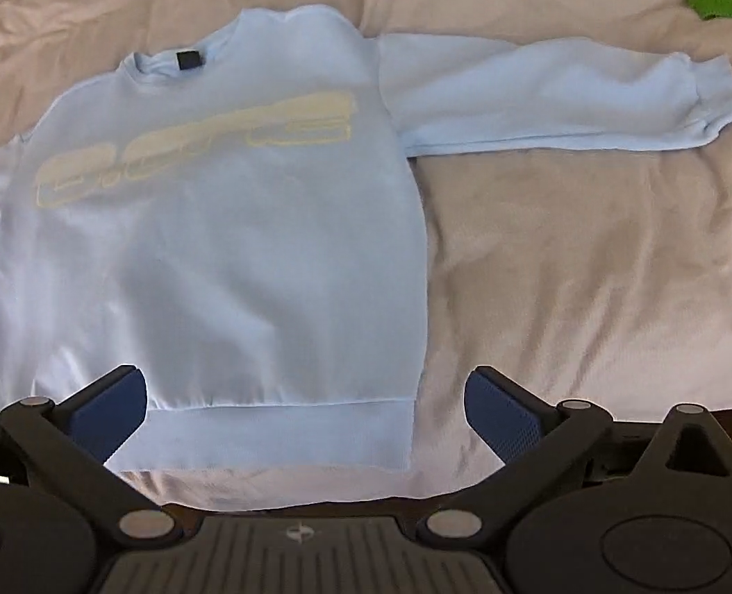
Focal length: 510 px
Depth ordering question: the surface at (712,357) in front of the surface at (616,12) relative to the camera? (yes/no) yes
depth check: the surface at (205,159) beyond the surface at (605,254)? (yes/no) yes
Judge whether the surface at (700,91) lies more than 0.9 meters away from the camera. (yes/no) no
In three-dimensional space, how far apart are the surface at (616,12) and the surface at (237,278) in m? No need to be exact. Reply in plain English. It comes to 0.51 meters.
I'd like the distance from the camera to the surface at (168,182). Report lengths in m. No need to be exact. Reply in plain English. About 0.46 meters from the camera.
